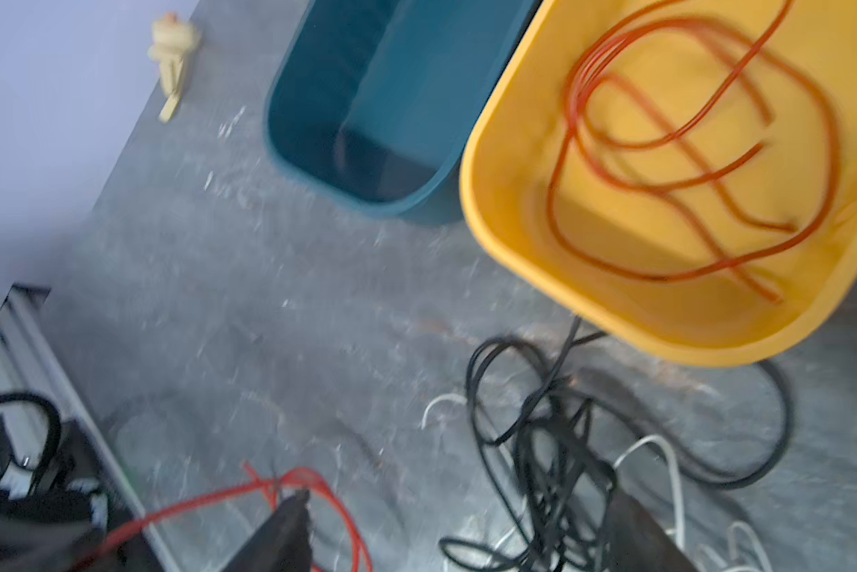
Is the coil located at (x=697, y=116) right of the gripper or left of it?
Right.
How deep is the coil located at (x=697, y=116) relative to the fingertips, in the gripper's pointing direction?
18.7cm or so.
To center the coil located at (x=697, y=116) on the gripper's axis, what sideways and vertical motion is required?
The gripper should go 12.9cm to the right and 3.8cm up.
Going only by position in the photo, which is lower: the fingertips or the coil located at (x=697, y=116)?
The fingertips are lower in the photo.
